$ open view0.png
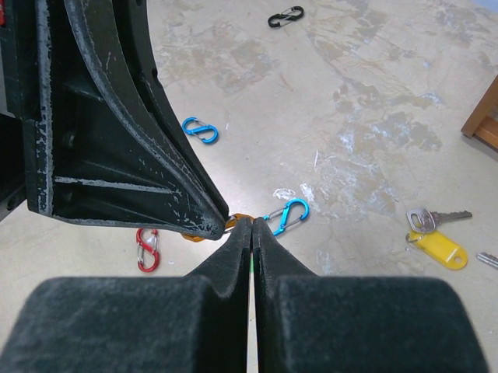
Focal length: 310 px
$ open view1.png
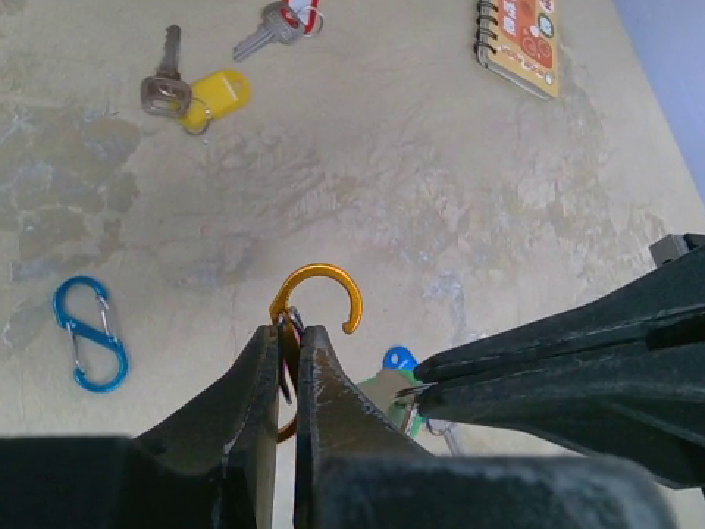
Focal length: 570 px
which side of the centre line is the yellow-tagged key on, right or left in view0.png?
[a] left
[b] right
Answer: [b]
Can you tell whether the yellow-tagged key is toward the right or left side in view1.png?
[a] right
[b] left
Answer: [b]
